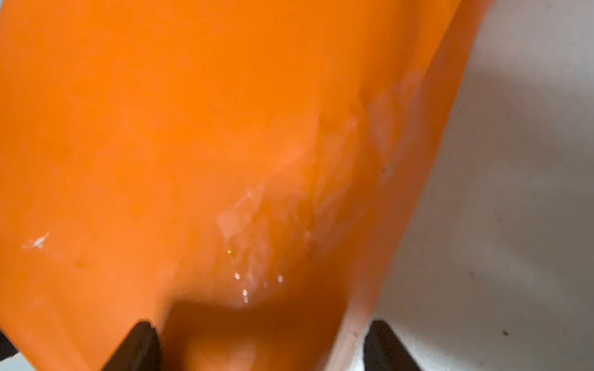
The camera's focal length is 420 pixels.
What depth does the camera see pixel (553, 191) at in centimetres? 14 cm
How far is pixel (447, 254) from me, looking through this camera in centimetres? 15 cm
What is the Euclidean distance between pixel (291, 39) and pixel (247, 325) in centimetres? 6 cm
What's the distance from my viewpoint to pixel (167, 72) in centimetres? 10 cm
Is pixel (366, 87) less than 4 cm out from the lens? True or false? false
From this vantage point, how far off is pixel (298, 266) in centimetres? 9 cm
